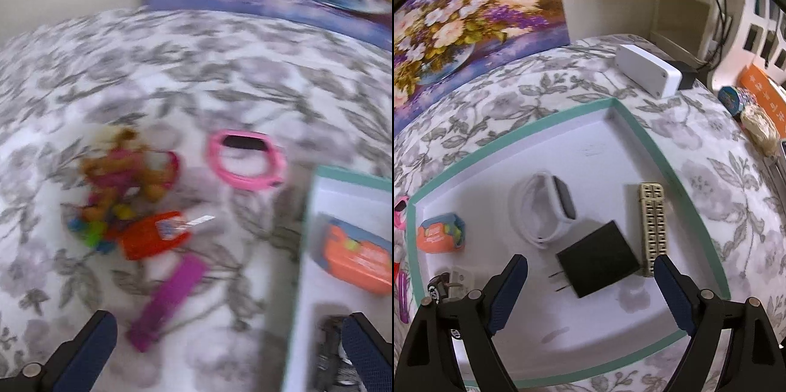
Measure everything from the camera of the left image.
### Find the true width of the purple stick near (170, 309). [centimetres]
2.0

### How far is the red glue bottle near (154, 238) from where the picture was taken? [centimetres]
18.5

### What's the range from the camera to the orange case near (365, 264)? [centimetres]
16.9

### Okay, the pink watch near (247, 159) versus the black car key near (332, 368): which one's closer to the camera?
black car key

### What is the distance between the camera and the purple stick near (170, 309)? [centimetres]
17.8

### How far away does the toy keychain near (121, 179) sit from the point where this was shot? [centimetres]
16.9

